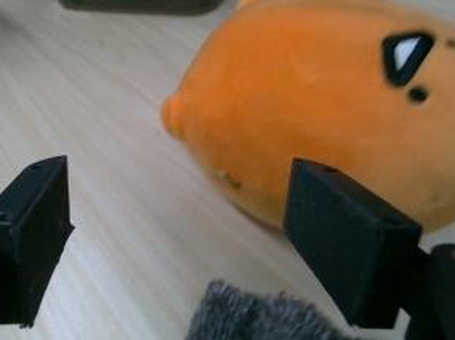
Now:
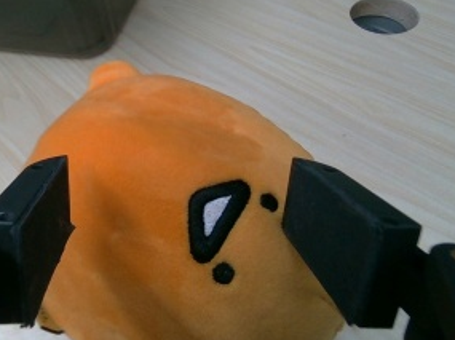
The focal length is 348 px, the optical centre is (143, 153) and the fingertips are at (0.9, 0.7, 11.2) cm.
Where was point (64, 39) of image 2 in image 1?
[174, 0]
